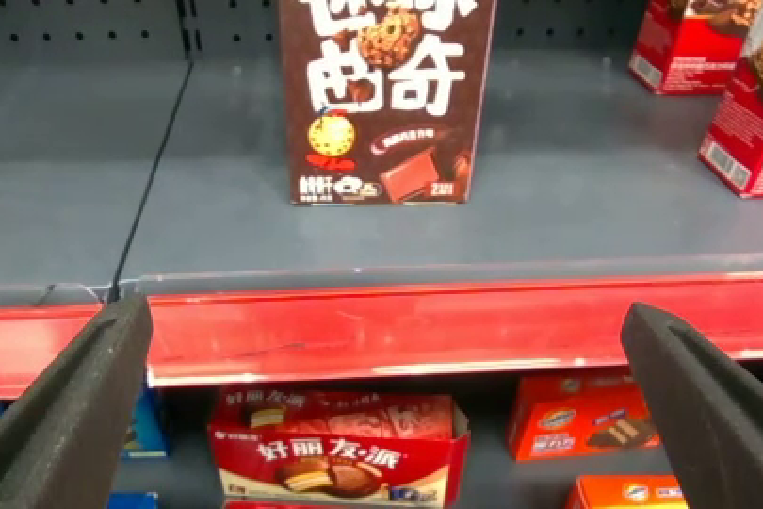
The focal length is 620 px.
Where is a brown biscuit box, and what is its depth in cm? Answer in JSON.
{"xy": [385, 53], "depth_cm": 27.0}
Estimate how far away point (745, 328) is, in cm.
28.8
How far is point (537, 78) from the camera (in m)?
0.459
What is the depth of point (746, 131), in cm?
31.5
